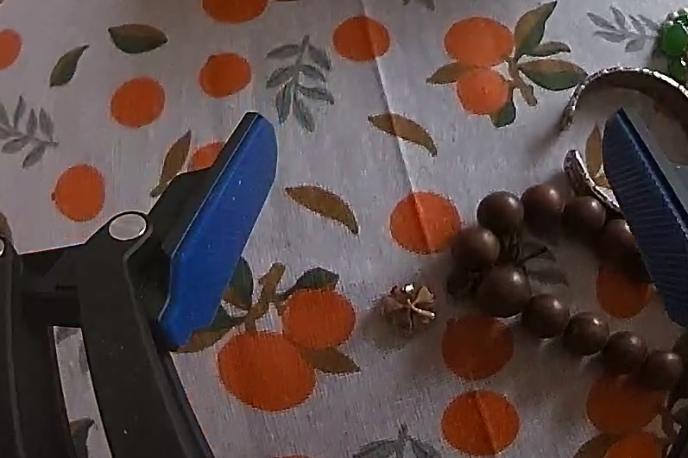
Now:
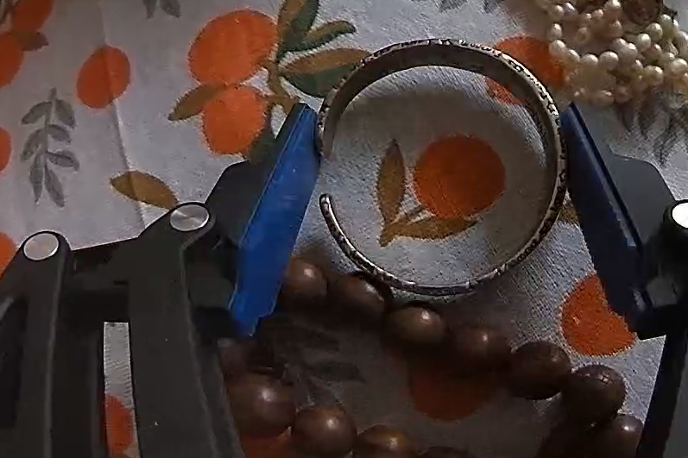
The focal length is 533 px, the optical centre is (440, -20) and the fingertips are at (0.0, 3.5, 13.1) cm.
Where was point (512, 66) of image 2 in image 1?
[686, 95]
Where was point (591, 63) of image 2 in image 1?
out of view
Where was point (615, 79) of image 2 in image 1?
out of view
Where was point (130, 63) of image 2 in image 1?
[390, 34]
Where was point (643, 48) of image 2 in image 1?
out of view
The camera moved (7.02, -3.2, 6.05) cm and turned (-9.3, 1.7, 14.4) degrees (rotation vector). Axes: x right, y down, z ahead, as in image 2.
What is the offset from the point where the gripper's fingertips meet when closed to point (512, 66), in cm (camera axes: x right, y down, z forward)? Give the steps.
In image 1: (686, 95)
Lens distortion: too large to triangulate
Estimated depth ≈ 12.3 cm
Right of the camera = (x - centre x) · depth / focal length = (512 - 440) · 12.3 / 533 = 1.7 cm
Down from the camera = (y - centre y) · depth / focal length = (66 - (-20)) · 12.3 / 533 = 2.0 cm
Offset = (right, down, depth) - fingertips = (1.7, 2.0, 12.3) - (0.0, 3.5, 13.1) = (1.7, -1.5, -0.8) cm
Between the fingers? maybe
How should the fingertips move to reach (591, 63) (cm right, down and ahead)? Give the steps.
In image 1: out of view, so can't triangulate
Estimated depth ≈ 12.9 cm
Right of the camera ≈ 3.8 cm
Down from the camera ≈ 2.1 cm
Offset = (right, down, depth) - fingertips = (3.8, 2.1, 12.9) - (0.0, 3.5, 13.1) = (3.8, -1.4, -0.2) cm
Between the fingers? maybe
